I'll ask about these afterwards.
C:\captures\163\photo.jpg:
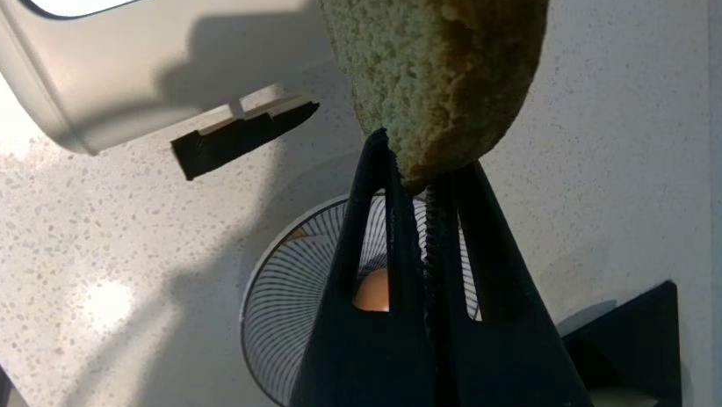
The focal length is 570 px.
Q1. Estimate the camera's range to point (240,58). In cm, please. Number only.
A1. 19.0

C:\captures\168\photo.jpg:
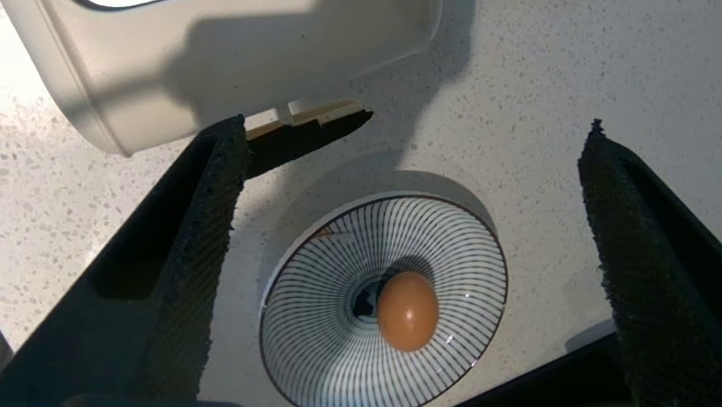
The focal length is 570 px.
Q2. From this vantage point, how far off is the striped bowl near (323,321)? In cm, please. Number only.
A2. 40.3

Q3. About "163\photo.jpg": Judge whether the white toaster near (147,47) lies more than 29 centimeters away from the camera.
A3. No.

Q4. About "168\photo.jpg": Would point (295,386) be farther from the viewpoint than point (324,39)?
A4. Yes.

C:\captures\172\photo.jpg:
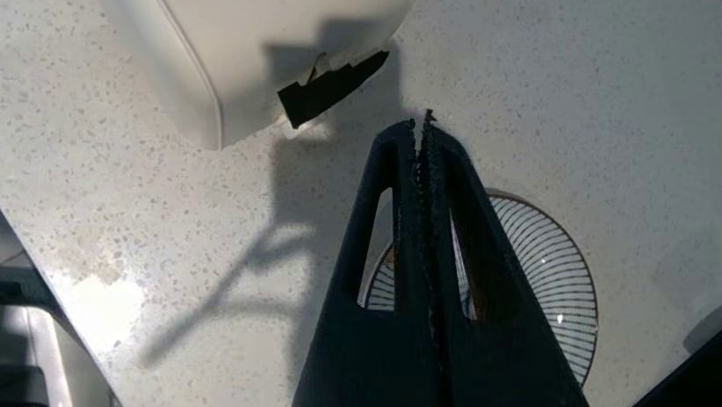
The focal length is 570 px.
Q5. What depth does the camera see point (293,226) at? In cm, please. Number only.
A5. 39.5

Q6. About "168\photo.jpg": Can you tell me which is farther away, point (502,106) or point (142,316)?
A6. point (502,106)

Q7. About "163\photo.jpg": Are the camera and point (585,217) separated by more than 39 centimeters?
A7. Yes.

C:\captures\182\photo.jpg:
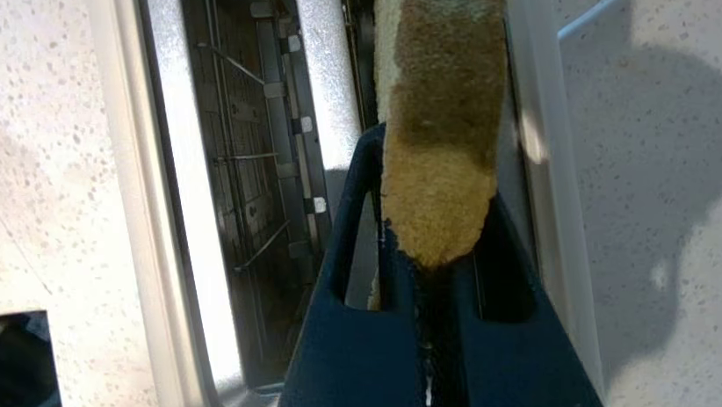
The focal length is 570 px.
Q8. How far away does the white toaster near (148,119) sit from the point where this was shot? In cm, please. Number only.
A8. 14.8

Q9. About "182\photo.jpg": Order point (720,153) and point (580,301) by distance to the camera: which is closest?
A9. point (580,301)

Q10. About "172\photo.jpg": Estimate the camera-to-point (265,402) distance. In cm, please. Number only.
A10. 38.6

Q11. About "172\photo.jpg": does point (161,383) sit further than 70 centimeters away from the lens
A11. No.

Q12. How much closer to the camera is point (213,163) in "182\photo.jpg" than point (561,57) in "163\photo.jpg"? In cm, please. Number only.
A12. 27.8

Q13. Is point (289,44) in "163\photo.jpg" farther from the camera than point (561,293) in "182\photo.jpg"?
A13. Yes.

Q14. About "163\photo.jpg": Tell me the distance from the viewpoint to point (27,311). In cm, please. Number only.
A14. 35.4

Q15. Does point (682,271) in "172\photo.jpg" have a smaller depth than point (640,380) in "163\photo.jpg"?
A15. Yes.

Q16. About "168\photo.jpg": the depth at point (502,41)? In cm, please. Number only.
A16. 37.7

